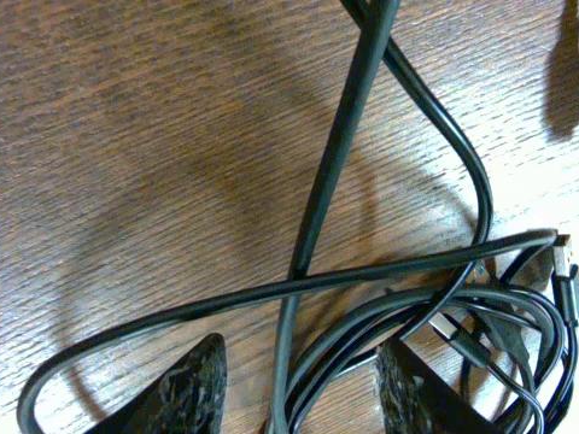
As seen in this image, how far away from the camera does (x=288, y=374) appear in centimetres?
12.9

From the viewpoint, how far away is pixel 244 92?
0.314ft

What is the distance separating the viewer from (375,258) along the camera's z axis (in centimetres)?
12.4

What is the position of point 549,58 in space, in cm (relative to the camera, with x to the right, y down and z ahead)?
(7.8, -4.8, 11.3)

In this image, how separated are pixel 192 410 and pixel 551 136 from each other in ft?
0.433

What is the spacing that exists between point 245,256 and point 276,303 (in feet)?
0.065

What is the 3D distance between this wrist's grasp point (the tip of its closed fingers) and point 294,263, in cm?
2.9

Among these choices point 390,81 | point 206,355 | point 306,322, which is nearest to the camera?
point 206,355

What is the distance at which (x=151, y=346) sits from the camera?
0.379 ft

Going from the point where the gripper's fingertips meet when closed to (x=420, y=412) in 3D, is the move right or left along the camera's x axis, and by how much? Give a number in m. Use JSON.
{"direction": "right", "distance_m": 0.018}

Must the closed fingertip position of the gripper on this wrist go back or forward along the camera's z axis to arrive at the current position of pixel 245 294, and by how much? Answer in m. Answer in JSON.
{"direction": "forward", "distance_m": 0.020}

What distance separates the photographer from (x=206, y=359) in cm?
7.8

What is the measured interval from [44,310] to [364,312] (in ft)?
0.296

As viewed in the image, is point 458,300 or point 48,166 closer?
point 48,166

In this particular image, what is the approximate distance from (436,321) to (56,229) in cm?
12.0

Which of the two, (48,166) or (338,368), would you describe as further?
(338,368)

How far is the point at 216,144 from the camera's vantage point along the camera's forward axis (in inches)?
3.89

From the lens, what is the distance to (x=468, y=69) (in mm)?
108

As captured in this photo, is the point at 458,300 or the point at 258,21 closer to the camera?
the point at 258,21

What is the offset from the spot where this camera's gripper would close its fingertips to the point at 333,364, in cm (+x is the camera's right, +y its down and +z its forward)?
(1.0, 1.5, 3.3)

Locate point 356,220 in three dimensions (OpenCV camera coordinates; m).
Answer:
(0.020, 0.001, 0.117)

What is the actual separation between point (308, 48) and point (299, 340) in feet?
0.288

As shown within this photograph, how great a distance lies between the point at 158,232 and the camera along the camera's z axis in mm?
104

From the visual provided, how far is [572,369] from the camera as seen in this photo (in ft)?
0.497

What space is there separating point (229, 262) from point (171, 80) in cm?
5.0

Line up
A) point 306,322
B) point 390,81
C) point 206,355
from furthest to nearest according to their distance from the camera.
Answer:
point 306,322 > point 390,81 > point 206,355

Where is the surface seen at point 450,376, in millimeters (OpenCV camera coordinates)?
(66, 66, 156)
